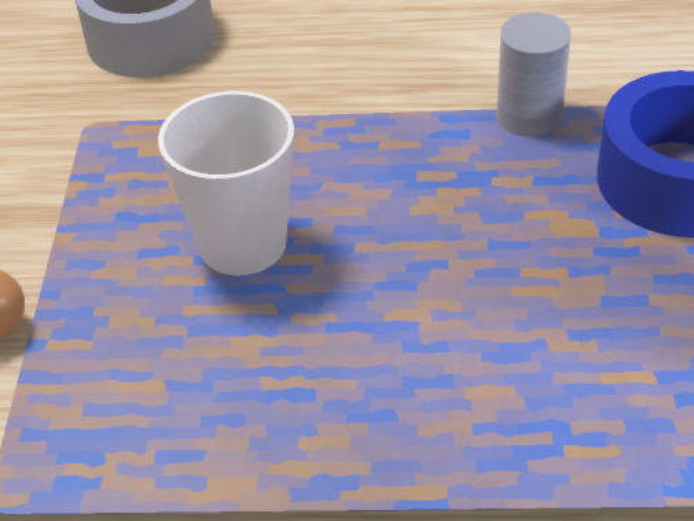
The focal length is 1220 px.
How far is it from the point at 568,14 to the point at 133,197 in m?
0.365

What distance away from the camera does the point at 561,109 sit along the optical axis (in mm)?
835

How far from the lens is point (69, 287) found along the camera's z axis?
75.8 centimetres

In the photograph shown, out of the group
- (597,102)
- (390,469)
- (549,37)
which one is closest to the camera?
(390,469)

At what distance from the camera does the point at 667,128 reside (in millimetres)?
818

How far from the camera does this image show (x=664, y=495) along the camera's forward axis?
63.3cm

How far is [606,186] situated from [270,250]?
0.219 m

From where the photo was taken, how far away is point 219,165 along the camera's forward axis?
767mm

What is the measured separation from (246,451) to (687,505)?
0.233 meters

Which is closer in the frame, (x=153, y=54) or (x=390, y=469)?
(x=390, y=469)

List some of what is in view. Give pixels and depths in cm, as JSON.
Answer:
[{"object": "cup", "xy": [232, 204], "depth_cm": 70.4}, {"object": "cylinder", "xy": [532, 73], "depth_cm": 80.1}]

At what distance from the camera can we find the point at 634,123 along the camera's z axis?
796mm

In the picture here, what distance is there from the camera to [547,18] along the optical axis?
2.674 feet

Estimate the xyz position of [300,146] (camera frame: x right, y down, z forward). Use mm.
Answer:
(-32, -79, 843)

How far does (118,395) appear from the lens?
2.283ft

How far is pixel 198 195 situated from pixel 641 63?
36.8 cm

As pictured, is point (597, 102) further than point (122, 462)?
Yes

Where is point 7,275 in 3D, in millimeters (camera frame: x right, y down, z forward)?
(-201, 9, 718)
